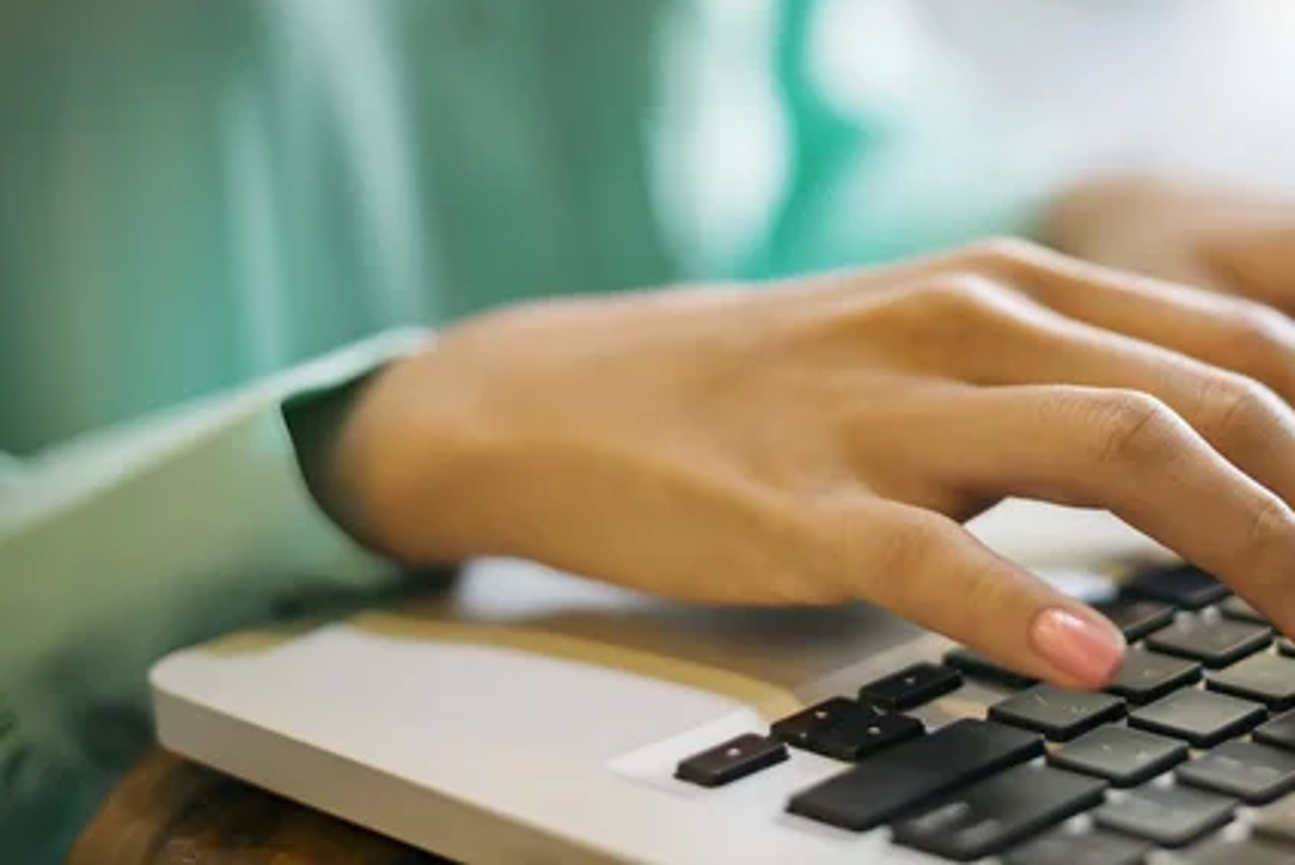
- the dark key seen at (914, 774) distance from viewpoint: 0.427 metres.
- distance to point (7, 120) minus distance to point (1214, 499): 0.124 metres.
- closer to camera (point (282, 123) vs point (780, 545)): Point (780, 545).
